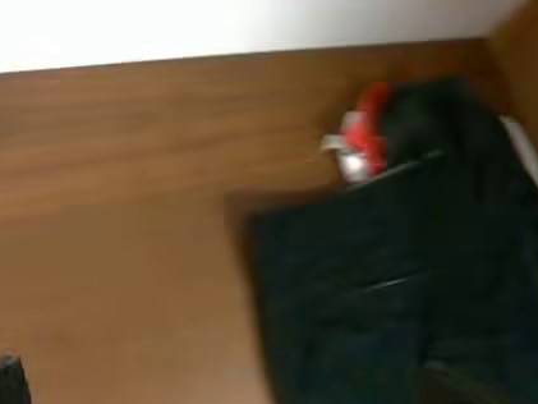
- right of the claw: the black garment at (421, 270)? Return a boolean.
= True
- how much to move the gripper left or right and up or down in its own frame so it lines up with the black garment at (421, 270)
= Right by 7.7 inches / down by 5.3 inches
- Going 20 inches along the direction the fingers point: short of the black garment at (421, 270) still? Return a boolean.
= False
